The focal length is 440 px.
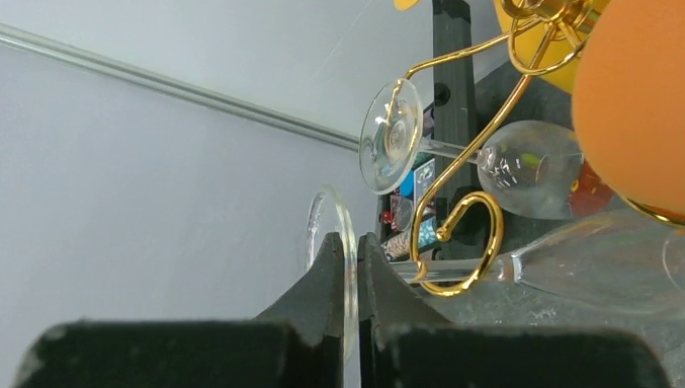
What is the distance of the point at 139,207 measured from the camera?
2.875 feet

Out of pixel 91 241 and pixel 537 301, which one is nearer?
pixel 537 301

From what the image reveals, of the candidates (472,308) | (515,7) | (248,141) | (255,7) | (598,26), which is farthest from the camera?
(248,141)

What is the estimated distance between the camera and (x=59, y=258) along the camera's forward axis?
0.799 metres

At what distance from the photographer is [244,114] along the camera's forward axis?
1.000 metres

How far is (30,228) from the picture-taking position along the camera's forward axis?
0.792m

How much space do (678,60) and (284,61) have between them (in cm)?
79.5

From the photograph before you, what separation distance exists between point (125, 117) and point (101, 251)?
275mm

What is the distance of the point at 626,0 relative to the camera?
4.31 inches

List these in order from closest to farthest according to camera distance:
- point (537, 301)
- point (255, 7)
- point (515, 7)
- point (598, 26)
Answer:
point (598, 26)
point (515, 7)
point (537, 301)
point (255, 7)

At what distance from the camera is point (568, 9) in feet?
0.550

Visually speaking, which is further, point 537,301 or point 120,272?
point 120,272

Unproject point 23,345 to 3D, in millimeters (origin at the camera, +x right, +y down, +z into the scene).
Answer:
(-534, 255, 748)

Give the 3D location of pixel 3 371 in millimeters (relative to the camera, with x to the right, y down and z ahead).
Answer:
(-552, 289, 730)

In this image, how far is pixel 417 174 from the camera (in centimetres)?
76.1

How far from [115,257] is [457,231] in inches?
26.72

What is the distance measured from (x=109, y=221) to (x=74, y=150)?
15.2 cm

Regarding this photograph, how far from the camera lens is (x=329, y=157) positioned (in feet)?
3.559

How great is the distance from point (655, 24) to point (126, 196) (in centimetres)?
91.8

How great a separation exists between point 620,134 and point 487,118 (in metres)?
0.644

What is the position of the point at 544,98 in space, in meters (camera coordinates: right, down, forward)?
(0.285, -0.134, 0.603)

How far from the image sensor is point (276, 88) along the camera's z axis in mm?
929

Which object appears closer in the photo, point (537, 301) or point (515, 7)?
point (515, 7)
